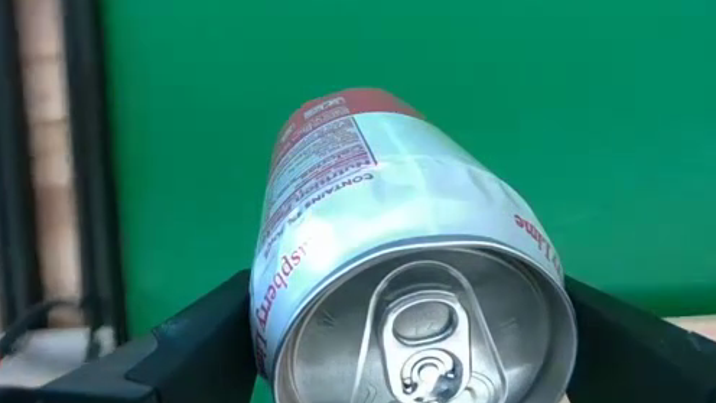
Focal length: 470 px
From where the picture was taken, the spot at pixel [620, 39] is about 31.5 cm away.
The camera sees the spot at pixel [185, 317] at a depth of 8.0 cm.
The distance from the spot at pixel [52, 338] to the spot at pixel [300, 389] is 30.2 cm.
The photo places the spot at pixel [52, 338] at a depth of 31.2 cm.
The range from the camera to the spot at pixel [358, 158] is 9.9 cm.
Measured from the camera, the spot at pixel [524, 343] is 9.2 cm away.
